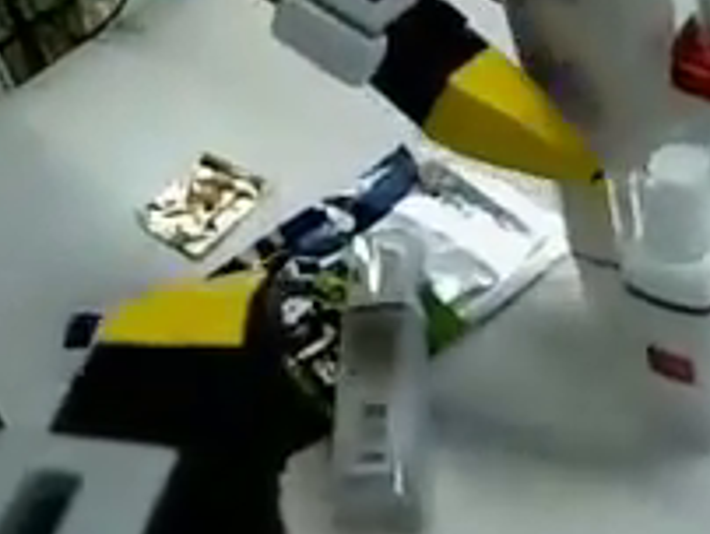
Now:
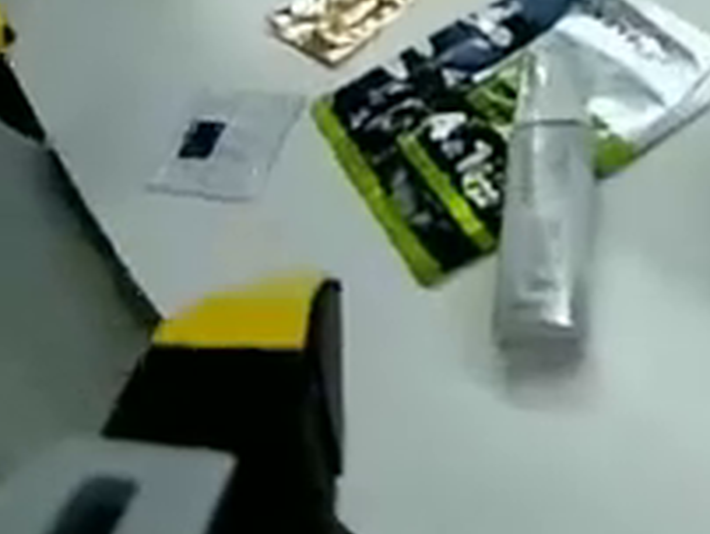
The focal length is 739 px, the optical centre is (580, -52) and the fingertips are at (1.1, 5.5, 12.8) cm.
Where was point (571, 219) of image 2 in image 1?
[400, 397]
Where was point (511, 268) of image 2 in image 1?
[342, 445]
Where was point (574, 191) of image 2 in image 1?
[401, 370]
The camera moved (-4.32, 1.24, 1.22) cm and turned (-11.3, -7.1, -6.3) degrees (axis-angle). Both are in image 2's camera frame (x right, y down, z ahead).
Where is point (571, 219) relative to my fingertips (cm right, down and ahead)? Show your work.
In image 1: (400, 397)
Lens distortion: too large to triangulate
Depth: about 22.0 cm
Right of the camera: about -0.3 cm
Down from the camera: about 8.5 cm
Offset = (right, down, depth) - fingertips = (-0.3, 8.5, 22.0) - (1.1, 5.5, 12.8) = (-1.4, 3.0, 9.2) cm
Between the fingers? no
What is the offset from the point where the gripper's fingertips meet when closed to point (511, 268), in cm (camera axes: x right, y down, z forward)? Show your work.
In image 1: (342, 445)
Lens distortion: too large to triangulate
Depth: about 21.1 cm
Right of the camera: about -2.1 cm
Down from the camera: about 9.9 cm
Offset = (right, down, depth) - fingertips = (-2.1, 9.9, 21.1) - (1.1, 5.5, 12.8) = (-3.2, 4.4, 8.3) cm
Between the fingers? no
